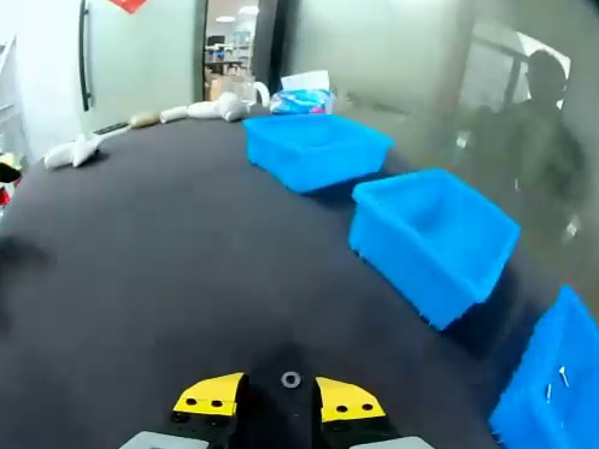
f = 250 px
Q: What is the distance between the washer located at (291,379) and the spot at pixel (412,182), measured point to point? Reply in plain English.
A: Straight line: 0.203 meters.
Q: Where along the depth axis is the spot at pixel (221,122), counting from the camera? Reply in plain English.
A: 0.466 meters.
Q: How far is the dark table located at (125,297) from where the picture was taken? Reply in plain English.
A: Maybe 0.141 meters.
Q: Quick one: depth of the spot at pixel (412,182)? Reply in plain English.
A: The spot at pixel (412,182) sits about 0.230 meters away.
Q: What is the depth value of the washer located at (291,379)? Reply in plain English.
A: Around 0.119 meters.
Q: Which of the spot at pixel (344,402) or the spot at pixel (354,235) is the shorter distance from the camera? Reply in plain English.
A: The spot at pixel (344,402) is in front.
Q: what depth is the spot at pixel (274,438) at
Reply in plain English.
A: About 0.091 meters.
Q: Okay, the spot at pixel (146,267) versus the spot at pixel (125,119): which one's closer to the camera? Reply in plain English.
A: The spot at pixel (146,267) is closest.
